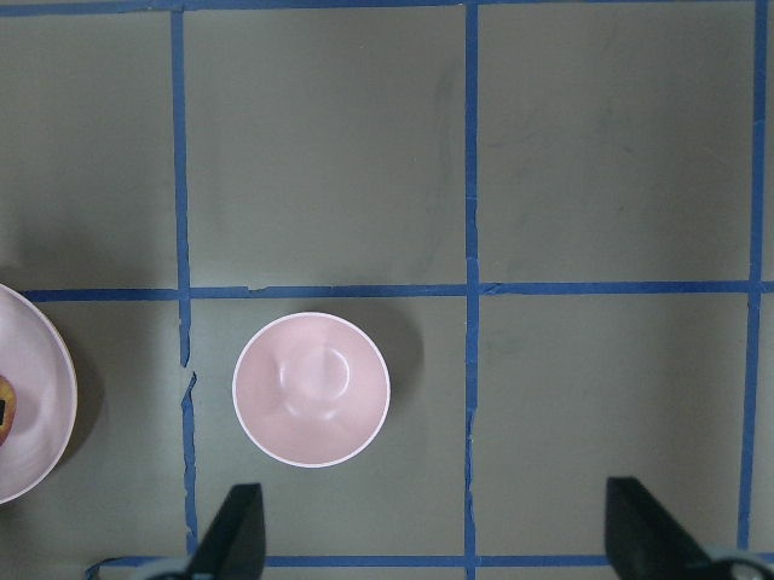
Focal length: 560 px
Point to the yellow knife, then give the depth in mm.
No yellow knife in view, so I can't say.
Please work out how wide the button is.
I'd need a view that shows the button, and this one doesn't.
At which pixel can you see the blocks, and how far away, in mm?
This photo doesn't show any blocks.
